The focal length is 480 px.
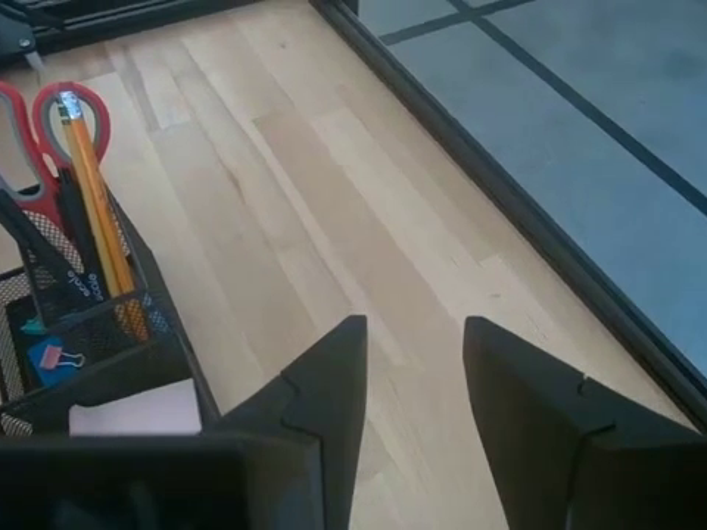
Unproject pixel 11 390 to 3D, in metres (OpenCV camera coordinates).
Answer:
(-0.202, 0.074, 0.293)

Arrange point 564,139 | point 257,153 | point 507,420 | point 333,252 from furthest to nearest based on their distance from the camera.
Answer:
point 564,139 → point 257,153 → point 333,252 → point 507,420

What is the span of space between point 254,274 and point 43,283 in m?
0.135

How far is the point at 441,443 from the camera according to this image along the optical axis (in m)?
0.307

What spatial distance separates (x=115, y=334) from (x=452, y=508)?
22.9 centimetres

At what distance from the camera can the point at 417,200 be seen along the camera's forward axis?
1.352 feet

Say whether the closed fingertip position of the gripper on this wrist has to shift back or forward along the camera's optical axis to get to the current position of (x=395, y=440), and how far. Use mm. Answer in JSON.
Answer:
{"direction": "forward", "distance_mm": 200}

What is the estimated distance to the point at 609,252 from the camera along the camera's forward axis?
134.7 cm

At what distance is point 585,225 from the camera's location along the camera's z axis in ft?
4.572

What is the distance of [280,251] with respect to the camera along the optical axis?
385 millimetres

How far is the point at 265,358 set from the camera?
1.109ft

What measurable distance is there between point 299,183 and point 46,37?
0.324 metres

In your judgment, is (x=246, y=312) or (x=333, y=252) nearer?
(x=246, y=312)

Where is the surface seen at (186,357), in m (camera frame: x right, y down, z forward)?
(-0.105, 0.058, 0.308)

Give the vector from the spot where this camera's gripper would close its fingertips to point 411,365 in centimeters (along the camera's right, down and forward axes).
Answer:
(2.4, 5.2, 22.6)

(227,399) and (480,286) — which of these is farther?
(480,286)

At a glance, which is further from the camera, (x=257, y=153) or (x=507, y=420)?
(x=257, y=153)

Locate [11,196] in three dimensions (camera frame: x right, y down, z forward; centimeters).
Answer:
(-18.0, -3.6, 26.1)

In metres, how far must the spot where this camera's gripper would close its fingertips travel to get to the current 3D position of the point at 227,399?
0.246

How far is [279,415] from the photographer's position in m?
0.063

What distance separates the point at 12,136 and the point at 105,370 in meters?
0.288

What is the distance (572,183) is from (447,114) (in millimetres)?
1200

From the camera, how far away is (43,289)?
0.288 meters

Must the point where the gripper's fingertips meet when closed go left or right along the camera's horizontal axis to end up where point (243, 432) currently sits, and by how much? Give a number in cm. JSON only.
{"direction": "left", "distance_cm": 2.9}

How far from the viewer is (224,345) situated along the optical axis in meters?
0.343

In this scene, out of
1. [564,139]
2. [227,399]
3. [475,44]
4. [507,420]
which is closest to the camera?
[507,420]

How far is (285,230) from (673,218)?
4.765 feet
